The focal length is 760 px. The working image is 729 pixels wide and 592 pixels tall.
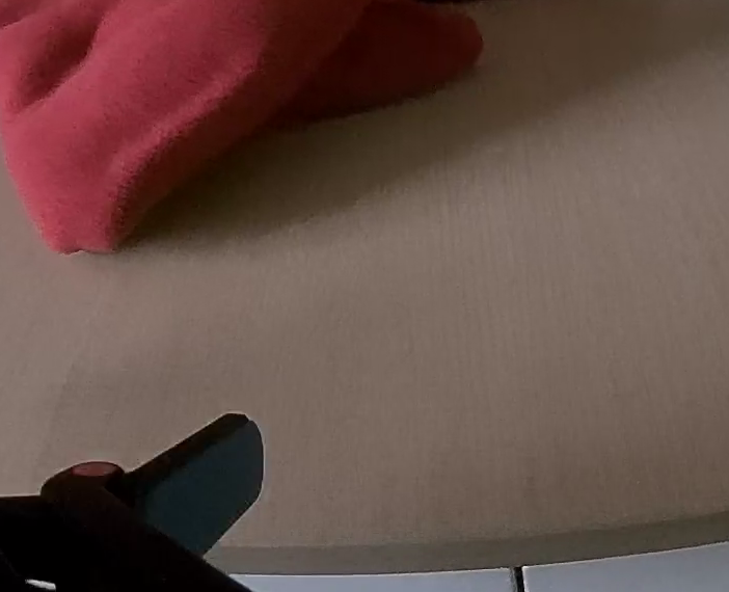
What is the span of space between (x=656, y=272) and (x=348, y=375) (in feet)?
0.359

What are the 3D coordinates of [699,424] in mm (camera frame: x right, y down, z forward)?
(93, 38, 205)

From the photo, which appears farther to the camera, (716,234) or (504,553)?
(716,234)

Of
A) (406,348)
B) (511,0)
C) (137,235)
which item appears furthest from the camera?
(511,0)

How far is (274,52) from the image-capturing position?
292mm

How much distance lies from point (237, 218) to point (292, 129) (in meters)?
0.069

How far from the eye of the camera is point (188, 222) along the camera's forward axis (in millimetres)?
322

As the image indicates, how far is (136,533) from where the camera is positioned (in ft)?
0.269

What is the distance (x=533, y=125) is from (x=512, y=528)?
0.656ft

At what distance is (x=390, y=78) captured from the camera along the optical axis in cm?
36.0

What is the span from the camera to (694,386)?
0.215 metres

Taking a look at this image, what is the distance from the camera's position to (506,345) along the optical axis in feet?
0.796

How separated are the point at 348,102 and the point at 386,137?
0.029 meters

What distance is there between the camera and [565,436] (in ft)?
0.696

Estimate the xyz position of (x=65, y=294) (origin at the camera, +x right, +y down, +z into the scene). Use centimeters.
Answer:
(-12.1, 0.1, 30.1)

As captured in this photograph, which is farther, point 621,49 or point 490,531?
point 621,49

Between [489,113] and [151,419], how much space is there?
20.5cm

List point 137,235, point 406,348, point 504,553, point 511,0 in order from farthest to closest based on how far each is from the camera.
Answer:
1. point 511,0
2. point 137,235
3. point 406,348
4. point 504,553

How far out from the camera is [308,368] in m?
0.250

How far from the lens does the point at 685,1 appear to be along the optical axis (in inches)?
16.53

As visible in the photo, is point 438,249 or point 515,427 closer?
point 515,427

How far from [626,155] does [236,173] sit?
169 millimetres

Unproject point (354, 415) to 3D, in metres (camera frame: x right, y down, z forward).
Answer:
(-0.003, 0.035, 0.232)
